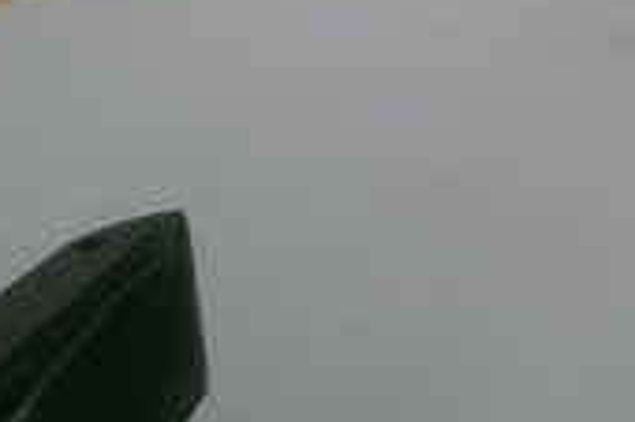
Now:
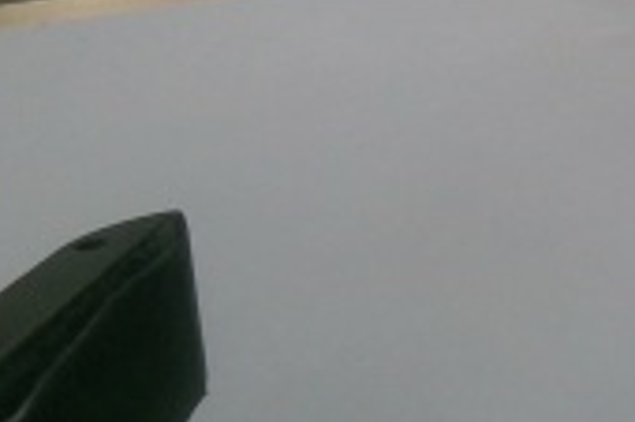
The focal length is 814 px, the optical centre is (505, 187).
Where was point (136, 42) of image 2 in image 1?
[146, 19]
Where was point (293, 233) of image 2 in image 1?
[301, 212]
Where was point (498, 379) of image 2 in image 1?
[504, 361]
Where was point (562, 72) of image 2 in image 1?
[573, 55]
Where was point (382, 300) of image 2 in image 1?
[390, 281]
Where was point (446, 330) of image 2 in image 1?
[453, 311]
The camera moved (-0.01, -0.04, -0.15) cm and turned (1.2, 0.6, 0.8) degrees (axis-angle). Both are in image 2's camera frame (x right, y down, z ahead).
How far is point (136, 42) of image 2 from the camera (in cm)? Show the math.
In image 1: (146, 19)
Lens distortion: small
With the camera's turn undone = (146, 19) rotated by (-1.2, -0.6, -0.8) degrees = (135, 41)
Parallax in x = 135 − 136 = -1 px, too small to triangulate
Estimated depth ≈ 39.5 cm
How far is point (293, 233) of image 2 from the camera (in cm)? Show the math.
In image 1: (301, 212)
Lens distortion: small
With the camera's turn undone = (301, 212) rotated by (-1.2, -0.6, -0.8) degrees = (292, 232)
Parallax in x = 292 − 293 = -1 px, too small to triangulate
Estimated depth ≈ 27.7 cm
